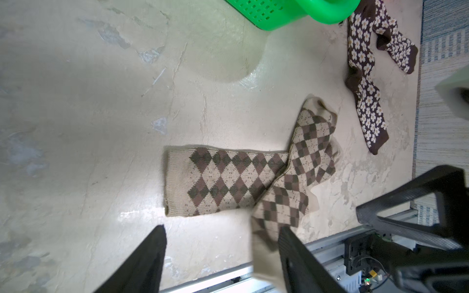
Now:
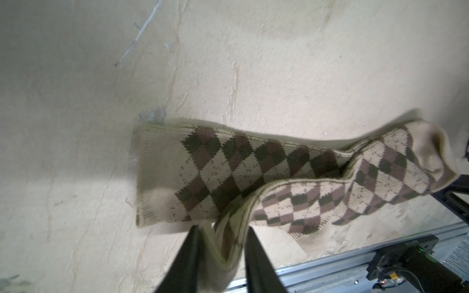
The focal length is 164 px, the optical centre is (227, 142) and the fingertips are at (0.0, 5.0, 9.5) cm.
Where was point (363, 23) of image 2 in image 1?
[267, 74]
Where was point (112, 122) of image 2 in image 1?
[136, 126]
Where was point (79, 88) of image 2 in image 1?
[121, 107]
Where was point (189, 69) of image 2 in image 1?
[180, 97]
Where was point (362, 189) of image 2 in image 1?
[301, 176]
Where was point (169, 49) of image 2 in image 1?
[169, 88]
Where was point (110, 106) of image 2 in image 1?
[136, 117]
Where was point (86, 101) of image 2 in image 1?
[123, 114]
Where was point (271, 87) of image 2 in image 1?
[225, 106]
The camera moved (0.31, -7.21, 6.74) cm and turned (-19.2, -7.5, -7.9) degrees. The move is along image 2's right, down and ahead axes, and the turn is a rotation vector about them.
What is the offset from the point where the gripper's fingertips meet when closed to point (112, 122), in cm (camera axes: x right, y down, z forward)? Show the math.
Match in image 1: (136, 126)
Lens distortion: small
Without the rotation = (136, 126) rotated by (19.2, 7.5, 7.9) degrees = (162, 57)
Shift in y = 57 - 122 = -65 px
Pixels from centre = 57 - 142 = -85 px
Depth = (focal length × move down - pixels from centre × move ahead) / shift = (164 × (-7.21) - (-85) × 6.74) / (-65) = (-1182.44 - (-572.9)) / (-65) = -609.54 / (-65) = 9.4 cm
Right of the camera = (x - centre x) × depth / focal length = (112 - 227) × 9.4 / 164 = -6.6 cm
Down from the camera = (y - centre y) × depth / focal length = (122 - 142) × 9.4 / 164 = -1.1 cm
From the fingertips = (right, down, depth) - fingertips = (-6.6, -1.1, 9.4) - (0.0, 5.0, 9.5) = (-6.6, -6.1, -0.1) cm
Between the fingers? no
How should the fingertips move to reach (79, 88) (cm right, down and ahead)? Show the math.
Match in image 1: (121, 107)
Lens distortion: small
Without the rotation = (121, 107) rotated by (19.2, 7.5, 7.9) degrees = (146, 33)
Shift in x = 146 - 79 = 67 px
Pixels from centre = 146 - 227 = -81 px
Depth = (focal length × move right - pixels from centre × move ahead) / shift = (164 × 0.31 - (-81) × 6.74) / 67 = (50.84 - (-545.94)) / 67 = 596.78 / 67 = 8.9 cm
Right of the camera ≈ -8.1 cm
Down from the camera ≈ -2.7 cm
From the fingertips = (right, down, depth) - fingertips = (-8.1, -2.7, 8.9) - (0.0, 5.0, 9.5) = (-8.1, -7.7, -0.6) cm
Between the fingers? no
